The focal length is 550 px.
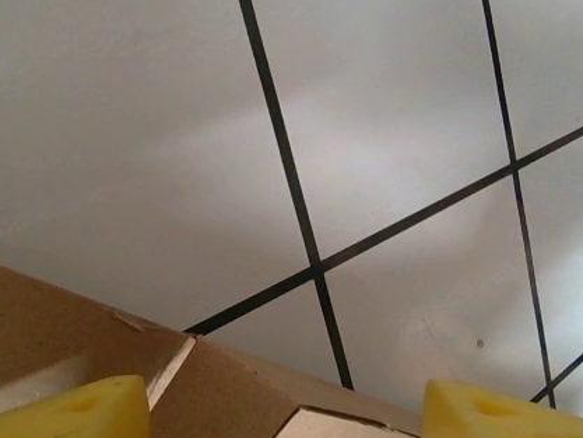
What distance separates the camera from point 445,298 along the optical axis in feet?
0.658

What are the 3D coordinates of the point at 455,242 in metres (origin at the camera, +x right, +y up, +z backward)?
(0.059, -0.008, -0.201)

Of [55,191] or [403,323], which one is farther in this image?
[403,323]

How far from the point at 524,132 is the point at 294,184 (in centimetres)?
11.2

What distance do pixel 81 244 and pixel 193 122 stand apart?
1.62 inches

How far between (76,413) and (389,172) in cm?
12.8

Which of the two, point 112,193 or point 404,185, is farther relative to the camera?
point 404,185

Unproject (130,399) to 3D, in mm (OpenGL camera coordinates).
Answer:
(-25, -28, -84)

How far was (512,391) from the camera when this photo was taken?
9.01 inches

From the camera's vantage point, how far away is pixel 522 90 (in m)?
0.216

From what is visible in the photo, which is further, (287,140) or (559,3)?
(559,3)

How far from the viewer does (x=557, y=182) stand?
9.23 inches

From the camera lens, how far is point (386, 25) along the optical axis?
175mm

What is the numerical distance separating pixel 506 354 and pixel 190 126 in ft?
0.524

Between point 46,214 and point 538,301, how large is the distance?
0.197 metres

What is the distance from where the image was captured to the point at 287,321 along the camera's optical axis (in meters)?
0.163

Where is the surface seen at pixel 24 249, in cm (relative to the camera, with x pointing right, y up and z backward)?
(-6.0, -0.7, -12.2)

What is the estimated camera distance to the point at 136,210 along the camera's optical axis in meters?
0.135

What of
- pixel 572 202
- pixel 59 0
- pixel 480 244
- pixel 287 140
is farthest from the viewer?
pixel 572 202

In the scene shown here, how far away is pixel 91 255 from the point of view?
0.130 meters

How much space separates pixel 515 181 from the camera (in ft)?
0.716

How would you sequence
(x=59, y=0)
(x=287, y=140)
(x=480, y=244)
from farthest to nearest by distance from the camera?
1. (x=480, y=244)
2. (x=287, y=140)
3. (x=59, y=0)
